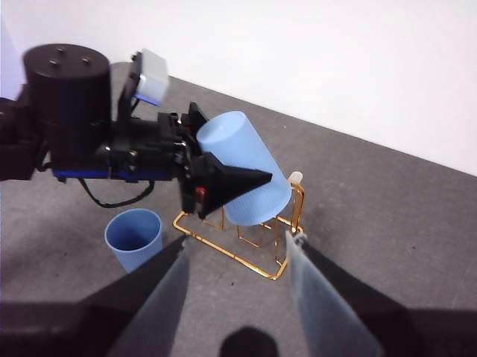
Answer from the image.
- the cup at [229, 135] ahead of fingertips along the gripper's axis: 20.4 centimetres
- side shift to align with the cup at [229, 135]: left: 1.4 centimetres
